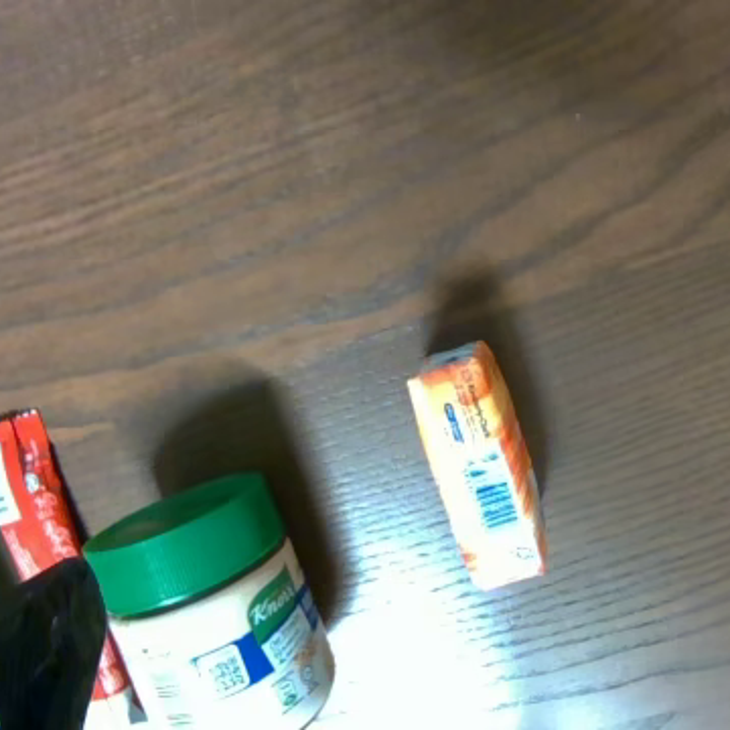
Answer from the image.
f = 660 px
the jar position wrt fingertips	left 7 centimeters, then down 9 centimeters, then forward 8 centimeters
fingertips to the orange box at (x=471, y=432) along approach axis	11 centimeters
fingers to the slim red stick packet at (x=7, y=445) forward along the gripper's axis	16 centimeters
the orange box at (x=471, y=432) horizontal side vs hand	right
the slim red stick packet at (x=7, y=445) side relative to gripper (left/right)	left
